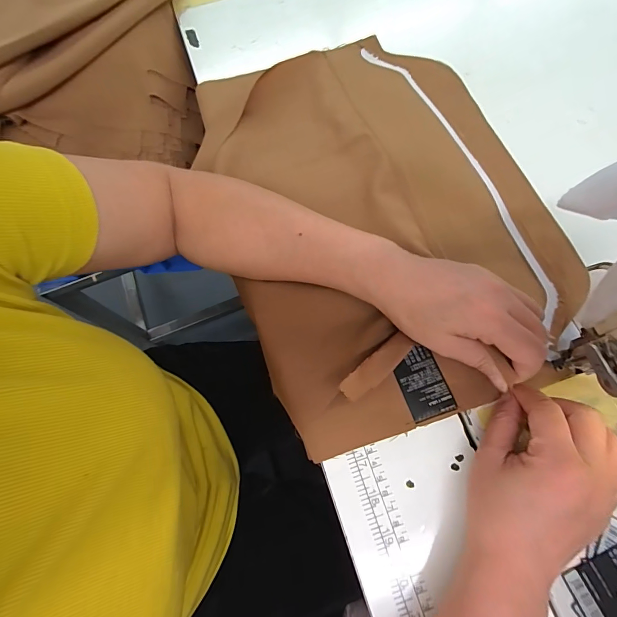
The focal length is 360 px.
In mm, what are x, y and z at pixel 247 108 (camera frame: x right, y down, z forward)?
(-64, -209, 378)

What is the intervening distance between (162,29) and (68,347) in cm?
44.0

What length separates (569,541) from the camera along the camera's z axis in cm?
20.3

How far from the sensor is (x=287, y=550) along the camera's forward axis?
1.418ft

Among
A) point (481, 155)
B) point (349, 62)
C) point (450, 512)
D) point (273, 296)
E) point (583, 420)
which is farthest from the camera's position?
point (349, 62)

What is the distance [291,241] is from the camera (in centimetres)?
26.7

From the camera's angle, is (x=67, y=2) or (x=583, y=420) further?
(x=67, y=2)

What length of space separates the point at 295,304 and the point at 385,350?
3.38 inches

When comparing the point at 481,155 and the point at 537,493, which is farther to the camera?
the point at 481,155

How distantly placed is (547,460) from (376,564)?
0.129 meters

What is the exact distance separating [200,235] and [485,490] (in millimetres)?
266

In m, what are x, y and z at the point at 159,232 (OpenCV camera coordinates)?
(-0.115, -0.059, 0.278)

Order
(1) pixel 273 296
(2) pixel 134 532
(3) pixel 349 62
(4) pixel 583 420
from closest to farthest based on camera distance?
(2) pixel 134 532 < (4) pixel 583 420 < (1) pixel 273 296 < (3) pixel 349 62

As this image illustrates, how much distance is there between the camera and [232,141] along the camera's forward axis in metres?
0.362

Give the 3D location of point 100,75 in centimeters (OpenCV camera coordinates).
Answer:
(-23.1, -25.9, 40.0)

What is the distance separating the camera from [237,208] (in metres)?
0.276

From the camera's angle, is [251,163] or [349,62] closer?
[251,163]

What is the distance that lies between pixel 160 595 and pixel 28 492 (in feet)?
0.310

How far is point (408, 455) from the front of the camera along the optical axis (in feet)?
0.868

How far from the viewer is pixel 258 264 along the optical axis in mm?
283

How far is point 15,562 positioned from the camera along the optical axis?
0.153m

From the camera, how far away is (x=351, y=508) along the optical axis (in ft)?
0.838

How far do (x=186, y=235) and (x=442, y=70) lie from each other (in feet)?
1.097
